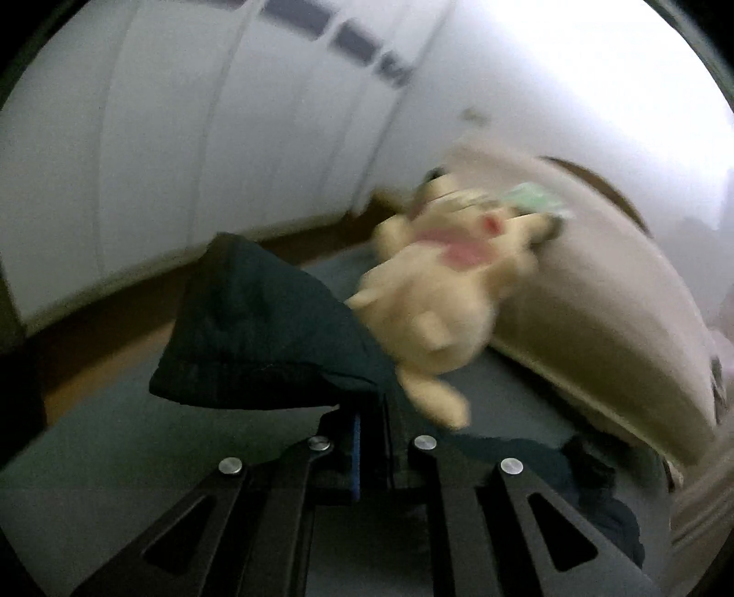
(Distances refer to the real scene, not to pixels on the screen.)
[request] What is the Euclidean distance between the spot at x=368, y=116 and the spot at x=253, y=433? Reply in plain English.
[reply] About 155.1 centimetres apart.
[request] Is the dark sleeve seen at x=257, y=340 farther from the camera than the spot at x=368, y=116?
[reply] nope
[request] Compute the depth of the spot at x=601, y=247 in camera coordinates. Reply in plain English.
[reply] Around 41.0 centimetres.
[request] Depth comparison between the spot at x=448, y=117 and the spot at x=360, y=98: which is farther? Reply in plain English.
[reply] The spot at x=448, y=117 is more distant.
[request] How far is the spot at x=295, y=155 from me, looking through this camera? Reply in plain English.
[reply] Approximately 108.8 centimetres.
